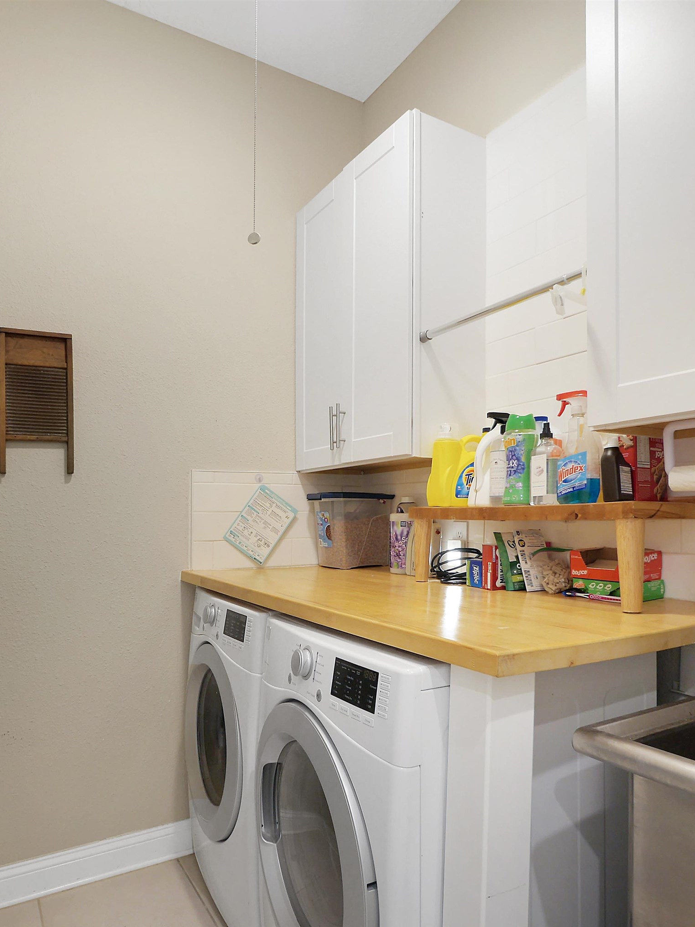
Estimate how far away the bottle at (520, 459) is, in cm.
156.2
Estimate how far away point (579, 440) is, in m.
1.386
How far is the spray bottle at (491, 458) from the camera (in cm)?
166.3
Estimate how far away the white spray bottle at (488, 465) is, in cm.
166.3
